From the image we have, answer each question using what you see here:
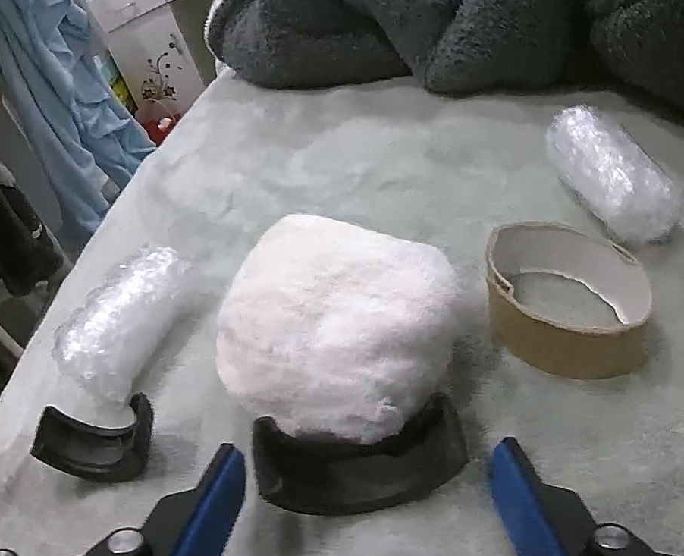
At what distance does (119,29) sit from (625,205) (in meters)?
1.749

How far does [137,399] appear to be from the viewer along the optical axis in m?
0.143

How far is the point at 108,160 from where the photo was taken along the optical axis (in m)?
1.174

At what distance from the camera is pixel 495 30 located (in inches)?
9.08

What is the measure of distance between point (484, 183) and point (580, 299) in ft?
0.256

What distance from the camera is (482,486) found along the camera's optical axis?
10.3 centimetres

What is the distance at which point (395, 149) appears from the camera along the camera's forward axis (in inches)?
9.36

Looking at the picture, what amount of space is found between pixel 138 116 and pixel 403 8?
1.610 m

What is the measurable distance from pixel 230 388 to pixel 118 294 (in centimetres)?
7.3

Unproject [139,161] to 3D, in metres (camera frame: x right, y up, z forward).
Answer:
(-0.610, 0.362, 1.288)

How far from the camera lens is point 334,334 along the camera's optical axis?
111 mm

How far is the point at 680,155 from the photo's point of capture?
0.587 ft

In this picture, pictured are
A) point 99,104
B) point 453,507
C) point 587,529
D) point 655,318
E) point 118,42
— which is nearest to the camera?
point 587,529

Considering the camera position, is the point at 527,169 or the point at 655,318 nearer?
the point at 655,318

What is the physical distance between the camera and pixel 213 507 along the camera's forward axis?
0.088 meters

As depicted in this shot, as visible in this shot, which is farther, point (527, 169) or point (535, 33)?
point (535, 33)

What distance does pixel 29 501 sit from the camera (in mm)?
137

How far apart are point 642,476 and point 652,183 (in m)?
0.097

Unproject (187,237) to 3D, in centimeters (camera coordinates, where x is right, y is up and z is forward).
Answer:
(-8.0, 2.2, 23.3)

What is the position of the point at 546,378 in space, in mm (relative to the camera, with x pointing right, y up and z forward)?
(57, -27, 119)

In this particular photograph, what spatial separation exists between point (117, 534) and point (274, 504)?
0.046 m

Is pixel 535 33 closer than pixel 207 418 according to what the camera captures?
No

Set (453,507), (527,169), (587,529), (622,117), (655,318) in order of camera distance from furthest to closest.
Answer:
(622,117), (527,169), (655,318), (453,507), (587,529)
